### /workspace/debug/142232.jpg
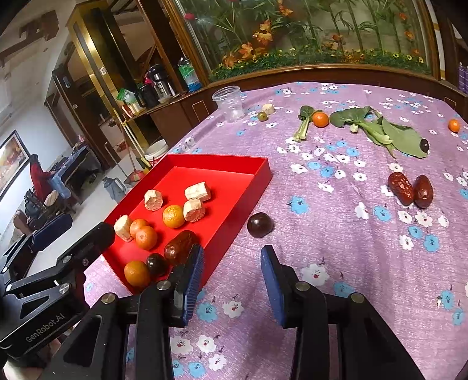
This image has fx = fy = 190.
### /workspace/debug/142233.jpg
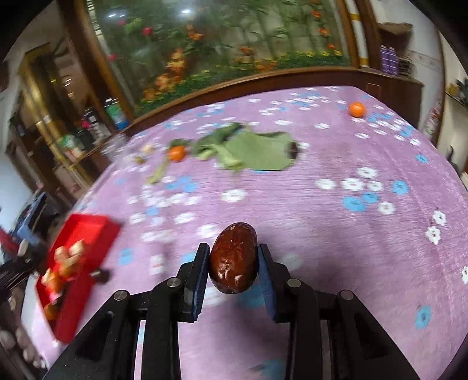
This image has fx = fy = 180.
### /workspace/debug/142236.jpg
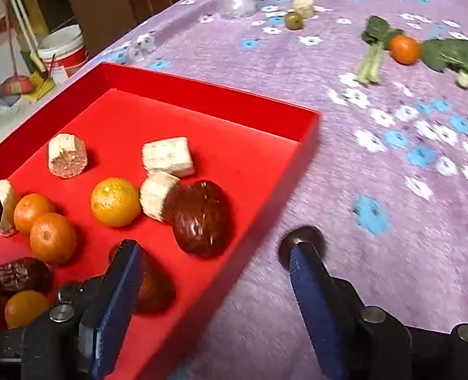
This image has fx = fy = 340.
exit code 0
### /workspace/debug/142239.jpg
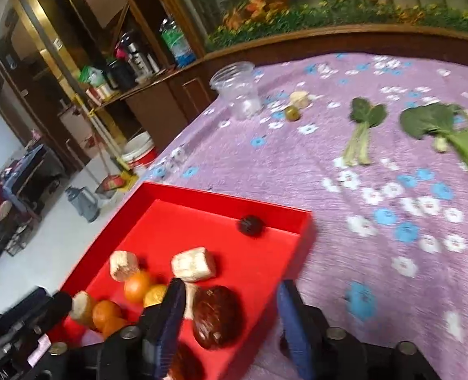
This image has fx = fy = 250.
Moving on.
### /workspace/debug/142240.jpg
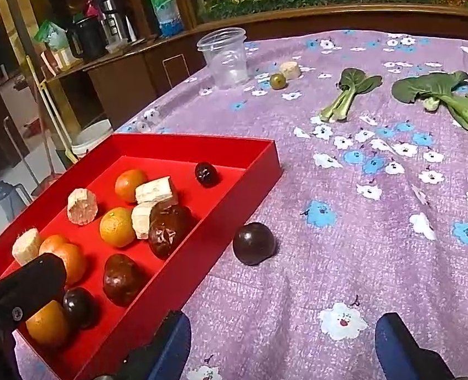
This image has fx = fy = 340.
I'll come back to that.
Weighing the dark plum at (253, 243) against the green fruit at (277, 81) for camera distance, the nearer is the dark plum.
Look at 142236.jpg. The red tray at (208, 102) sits 27.4 cm from the camera.
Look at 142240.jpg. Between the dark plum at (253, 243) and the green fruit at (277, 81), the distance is 30.9 cm.
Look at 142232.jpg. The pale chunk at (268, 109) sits 43.9 cm from the camera.
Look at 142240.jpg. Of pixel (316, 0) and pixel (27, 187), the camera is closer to pixel (316, 0).
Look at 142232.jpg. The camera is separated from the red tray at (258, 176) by 23.9 cm.
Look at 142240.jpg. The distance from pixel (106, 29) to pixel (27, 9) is 64.2 cm.
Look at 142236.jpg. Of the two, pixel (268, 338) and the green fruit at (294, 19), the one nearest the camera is pixel (268, 338).
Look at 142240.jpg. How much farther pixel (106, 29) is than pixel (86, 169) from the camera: 124.0 cm.
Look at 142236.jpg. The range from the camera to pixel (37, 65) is 176.8 cm.
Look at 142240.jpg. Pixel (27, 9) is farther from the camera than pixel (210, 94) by 107.8 cm.
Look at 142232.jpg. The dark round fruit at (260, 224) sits 19.7 cm from the camera.
